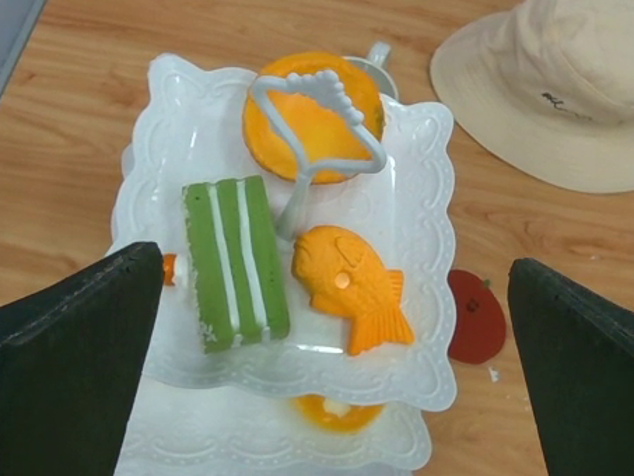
Input: Hey, quick one: is the hat or the cake slice the smaller object in real life?
a: the cake slice
b: the hat
Output: a
Input: Which direction in the image, down or up, should the cake slice be moved toward the hat?
a: up
b: down
Output: a
Input: In this photo, which way must the round pastry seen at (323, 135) travel vertically to reach the cake slice: up or down?
a: down
b: up
Output: a
Input: choose one, left or right: which side of the cake slice is the hat on in the picture?
a: left
b: right
Output: b
Input: Toward the hat: does the cake slice go closer to the camera or farther from the camera?
a: farther
b: closer
Output: a
Input: The round pastry is fixed. To meet it, should the hat go farther from the camera or closer to the camera? Choose one of those two.
a: farther
b: closer
Output: b
Input: in this photo, which way does the hat have to slide to end up at the round pastry: right or left?
a: left
b: right
Output: a
